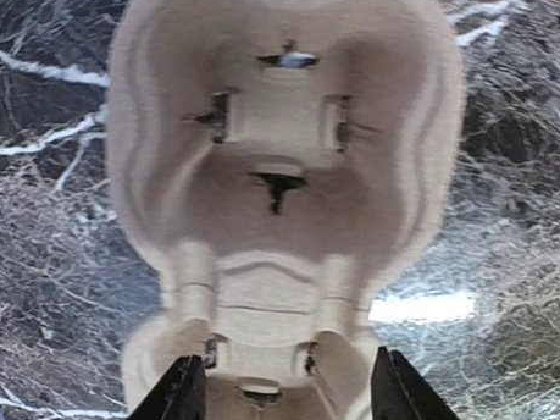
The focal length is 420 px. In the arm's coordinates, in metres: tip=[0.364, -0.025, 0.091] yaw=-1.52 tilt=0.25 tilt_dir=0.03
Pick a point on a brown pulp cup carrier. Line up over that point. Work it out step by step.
Brown pulp cup carrier: at (286, 92)
Where the gripper would land: (287, 251)
Gap right in the image ≈ 0.001 m
Gap up in the image ≈ 0.065 m
Image right, in the arm's axes = (cos(yaw), sin(yaw)) = (cos(-1.52), sin(-1.52)) = (0.051, -0.999)
Image up, in the arm's axes = (-sin(yaw), cos(yaw)) = (0.999, 0.051)
Move = gap right × image right + gap up × image up = 0.001 × (0.051, -0.999) + 0.065 × (0.999, 0.051) = (0.065, 0.002) m
New position = tip + move = (0.364, -0.025) + (0.065, 0.002) = (0.429, -0.023) m
Length of the move = √(0.065² + 0.002²) = 0.065 m
Lined up already (within 0.02 m)? 0.065 ≥ 0.02, so no
